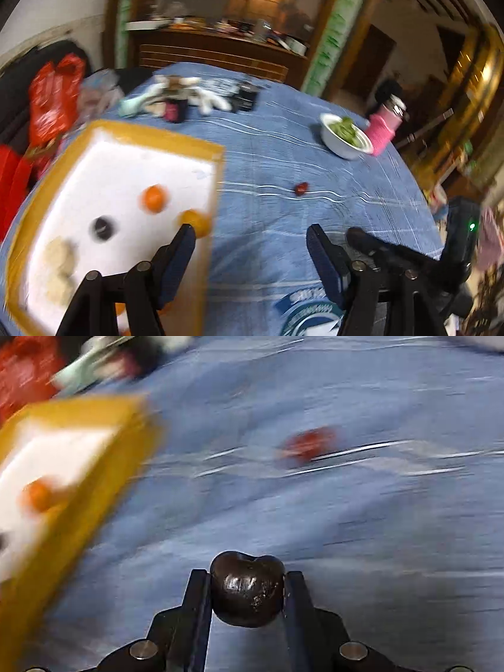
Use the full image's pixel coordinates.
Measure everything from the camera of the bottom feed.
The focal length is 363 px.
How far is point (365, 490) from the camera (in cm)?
19.0
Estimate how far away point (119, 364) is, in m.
0.393
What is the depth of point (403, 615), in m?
0.141
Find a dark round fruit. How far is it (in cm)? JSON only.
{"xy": [248, 598], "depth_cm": 11.0}
